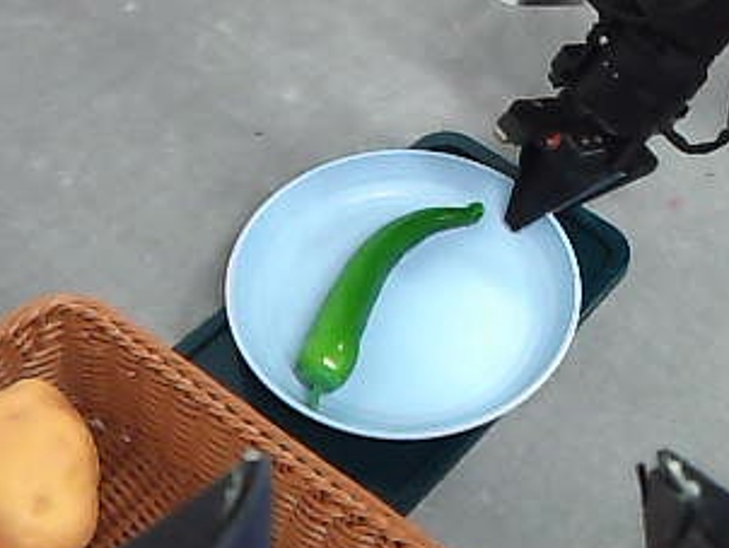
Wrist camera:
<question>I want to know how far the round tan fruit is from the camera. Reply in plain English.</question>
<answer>Measured from the camera, the round tan fruit is 51 centimeters away.</answer>
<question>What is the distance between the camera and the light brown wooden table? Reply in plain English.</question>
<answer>I can't find the light brown wooden table in this picture.</answer>
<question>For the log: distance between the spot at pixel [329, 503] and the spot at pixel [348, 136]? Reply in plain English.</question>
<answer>Measured point to point, the spot at pixel [329, 503] and the spot at pixel [348, 136] are 29 centimeters apart.</answer>
